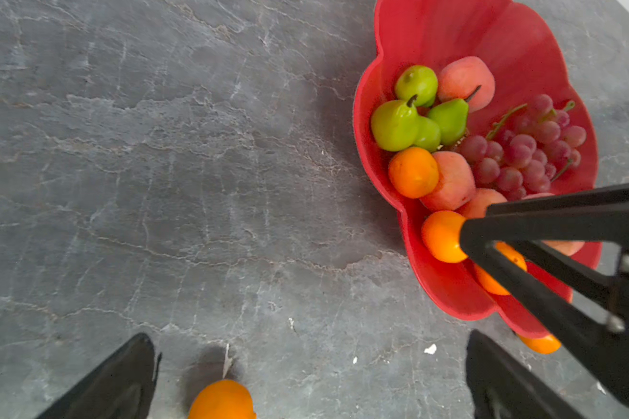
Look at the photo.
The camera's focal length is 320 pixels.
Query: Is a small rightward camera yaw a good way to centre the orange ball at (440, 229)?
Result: yes
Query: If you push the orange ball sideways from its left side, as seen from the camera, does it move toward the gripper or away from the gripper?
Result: away from the gripper
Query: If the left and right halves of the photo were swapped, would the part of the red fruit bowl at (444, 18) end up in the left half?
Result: yes
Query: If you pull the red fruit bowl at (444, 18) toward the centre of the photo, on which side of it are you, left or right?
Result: left
